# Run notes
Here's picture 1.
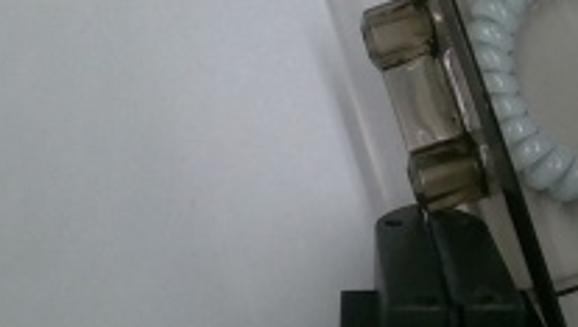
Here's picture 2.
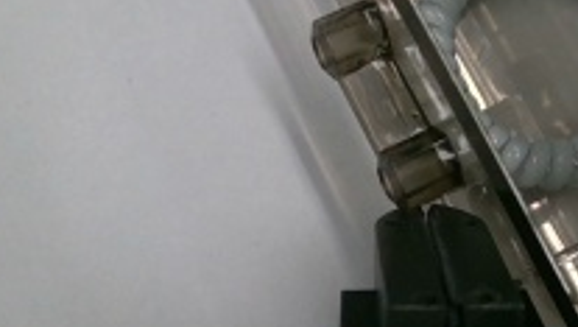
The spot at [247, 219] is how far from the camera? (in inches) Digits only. 4.5
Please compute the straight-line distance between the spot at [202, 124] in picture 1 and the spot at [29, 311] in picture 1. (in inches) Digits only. 1.8
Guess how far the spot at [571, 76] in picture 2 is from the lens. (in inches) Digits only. 4.5
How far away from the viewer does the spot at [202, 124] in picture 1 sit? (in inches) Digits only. 4.6
